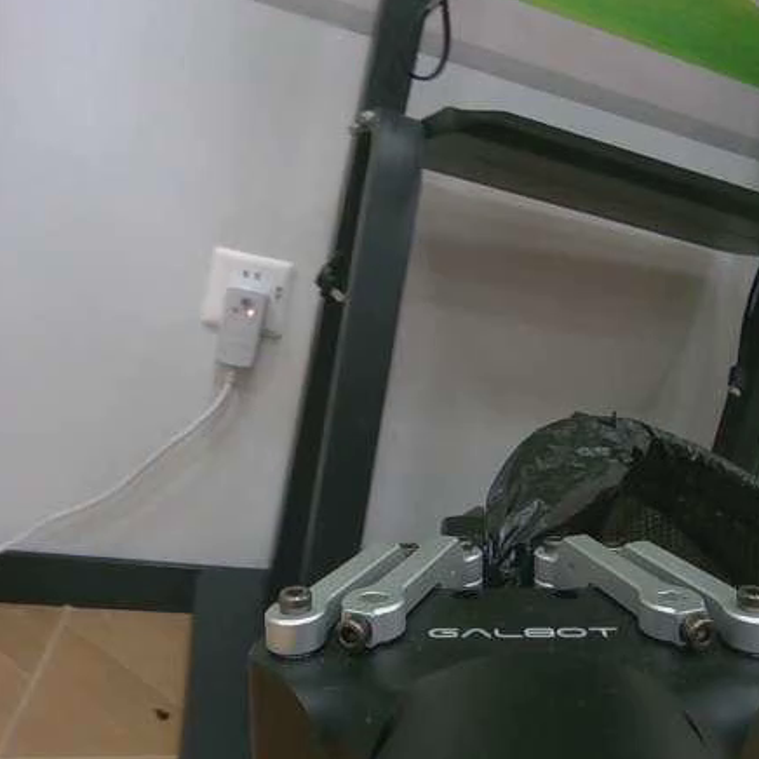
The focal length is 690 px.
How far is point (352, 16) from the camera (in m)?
0.734
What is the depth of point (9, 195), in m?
0.686
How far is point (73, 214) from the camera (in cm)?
70.4
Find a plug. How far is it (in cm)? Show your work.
Pixel: (244, 305)
Opposite edges: (234, 365), (247, 288)
Size in pixels = sqrt((247 - 234)**2 + (365 - 288)**2) = 78 px
Actual size ~ 8.5 cm
Distance from the camera = focal length * actual size / size in pixels = 690 * 8.5 / 78 = 75.2 cm
